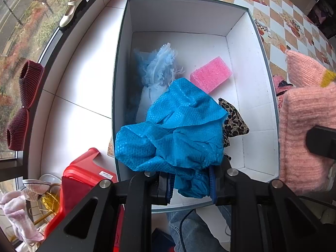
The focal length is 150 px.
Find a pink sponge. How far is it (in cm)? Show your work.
Pixel: (210, 74)
Edge pixels: (202, 66), (219, 85)
Apparent span = sqrt((219 - 202)^2 + (85 - 66)^2) = 25 px
Physical span ≈ 4.4 cm
Depth = focal length * physical span / apparent span = 150 * 4.4 / 25 = 26.4 cm
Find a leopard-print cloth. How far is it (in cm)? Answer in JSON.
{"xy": [234, 120], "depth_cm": 20.3}
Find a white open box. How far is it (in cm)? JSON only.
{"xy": [252, 76], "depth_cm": 22.8}
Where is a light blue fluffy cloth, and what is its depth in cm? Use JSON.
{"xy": [159, 66], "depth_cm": 20.5}
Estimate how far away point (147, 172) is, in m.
0.08
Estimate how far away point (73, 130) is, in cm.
64.7
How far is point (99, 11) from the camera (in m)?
0.78
